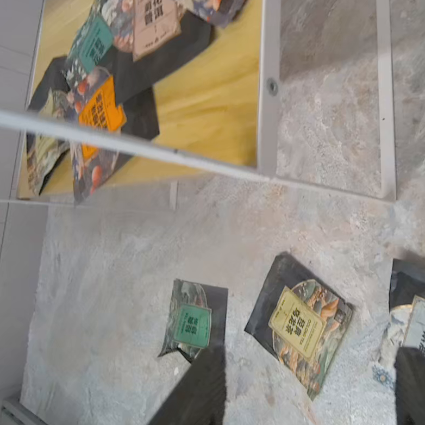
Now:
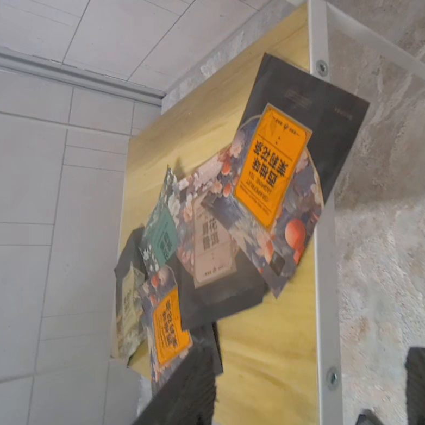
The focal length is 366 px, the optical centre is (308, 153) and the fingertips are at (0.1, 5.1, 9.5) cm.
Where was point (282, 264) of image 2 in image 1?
[231, 4]
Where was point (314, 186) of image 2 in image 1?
out of view
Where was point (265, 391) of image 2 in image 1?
[205, 122]
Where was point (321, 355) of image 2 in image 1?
[263, 66]
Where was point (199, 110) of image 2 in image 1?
out of view
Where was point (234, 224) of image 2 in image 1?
out of view
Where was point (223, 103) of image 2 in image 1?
out of view
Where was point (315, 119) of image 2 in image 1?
out of view
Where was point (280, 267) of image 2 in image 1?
[228, 7]
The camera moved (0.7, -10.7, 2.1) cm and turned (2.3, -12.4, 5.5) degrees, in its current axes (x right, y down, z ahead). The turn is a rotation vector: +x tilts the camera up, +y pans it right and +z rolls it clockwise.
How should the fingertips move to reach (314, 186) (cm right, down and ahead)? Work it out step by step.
Match in image 1: out of view, so can't triangulate
Depth ≈ 16.3 cm
Right of the camera = (x − centre x) × depth ÷ focal length = (314 − 308) × 16.3 ÷ 366 = 0.3 cm
Down from the camera = (y − centre y) × depth ÷ focal length = (186 − 153) × 16.3 ÷ 366 = 1.5 cm
Offset = (right, down, depth) − fingertips = (0.3, 1.5, 16.3) − (0.1, 5.1, 9.5) = (0.2, -3.6, 6.8) cm
Between the fingers? no
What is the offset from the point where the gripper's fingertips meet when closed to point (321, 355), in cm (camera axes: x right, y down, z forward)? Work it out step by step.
Match in image 1: (263, 66)
Lens distortion: small, but non-square pixels can throw off triangulation
Depth ≈ 14.8 cm
Right of the camera ≈ 0.5 cm
Down from the camera ≈ 7.6 cm
Offset = (right, down, depth) − fingertips = (0.5, 7.6, 14.8) − (0.1, 5.1, 9.5) = (0.4, 2.5, 5.3) cm
Between the fingers? no
